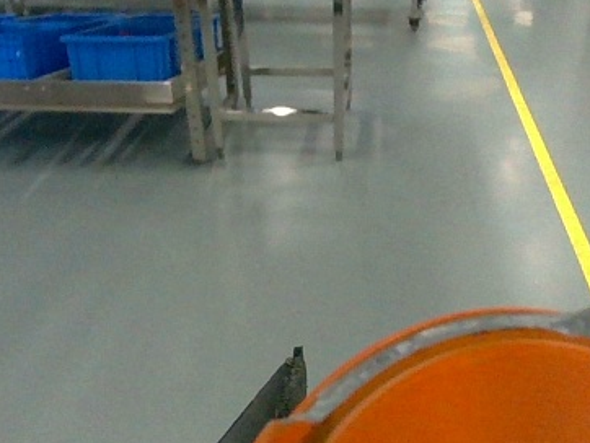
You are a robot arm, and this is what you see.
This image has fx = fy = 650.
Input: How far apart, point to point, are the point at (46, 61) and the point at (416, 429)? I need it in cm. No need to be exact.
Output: 264
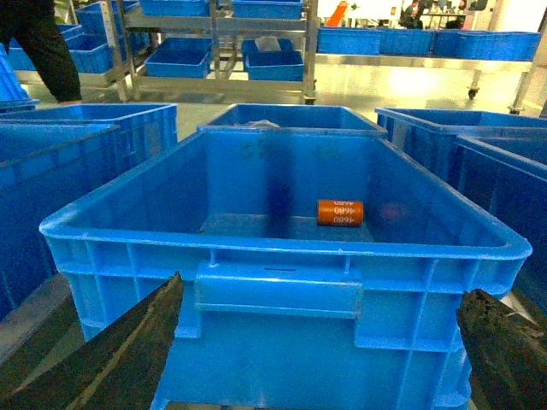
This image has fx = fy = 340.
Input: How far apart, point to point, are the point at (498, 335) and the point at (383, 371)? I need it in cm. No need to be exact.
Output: 19
